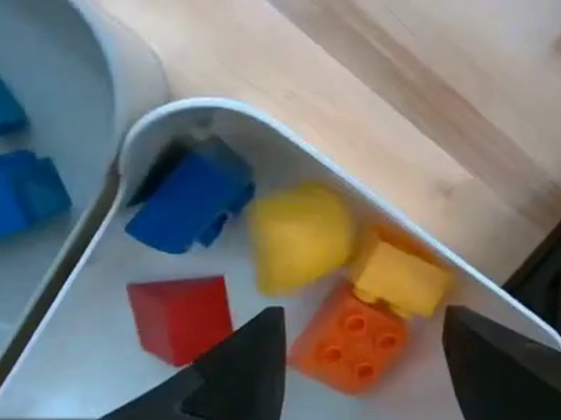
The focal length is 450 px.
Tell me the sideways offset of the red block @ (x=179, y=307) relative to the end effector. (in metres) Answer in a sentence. Laterally, the red block @ (x=179, y=307) lies away from the gripper tips by 0.07 m to the left.
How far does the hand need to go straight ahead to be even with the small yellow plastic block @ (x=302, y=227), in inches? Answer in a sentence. The approach-axis offset between the TCP and the small yellow plastic block @ (x=302, y=227) is 2 in.
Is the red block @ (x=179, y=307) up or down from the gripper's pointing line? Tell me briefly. It's down.
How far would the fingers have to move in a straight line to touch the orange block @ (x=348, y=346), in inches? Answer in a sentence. The Euclidean distance from the gripper fingertips to the orange block @ (x=348, y=346) is 3 in.
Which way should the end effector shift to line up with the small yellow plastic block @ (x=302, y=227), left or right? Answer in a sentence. Relative to the end effector, the small yellow plastic block @ (x=302, y=227) falls on the left.
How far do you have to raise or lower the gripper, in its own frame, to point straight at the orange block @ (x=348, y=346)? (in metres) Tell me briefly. Move the gripper 0.05 m down.
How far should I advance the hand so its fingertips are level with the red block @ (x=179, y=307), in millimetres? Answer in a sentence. The red block @ (x=179, y=307) lies ahead of the gripper tips, along the gripper axis, by 64 mm.
